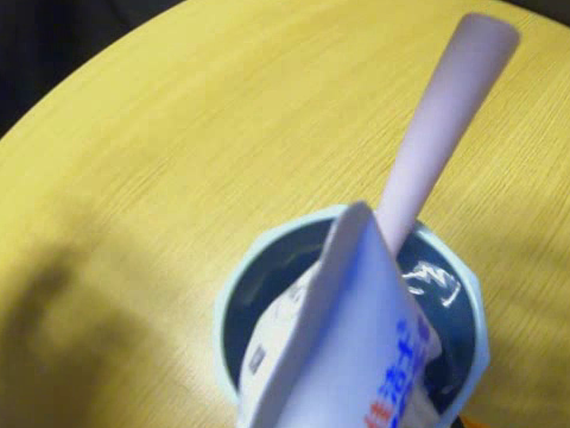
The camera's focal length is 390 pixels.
The distance between the lens and pixel (52, 344) is 10 in.
The distance between the lens and pixel (329, 137) is 11 in.
The distance between the lens and pixel (63, 176) is 13 in.
The distance between the lens and pixel (236, 260) is 10 in.
The distance between the lens and pixel (437, 2) is 14 in.
The distance between the lens and pixel (538, 384) is 6 in.
The depth of pixel (330, 102) is 12 in.
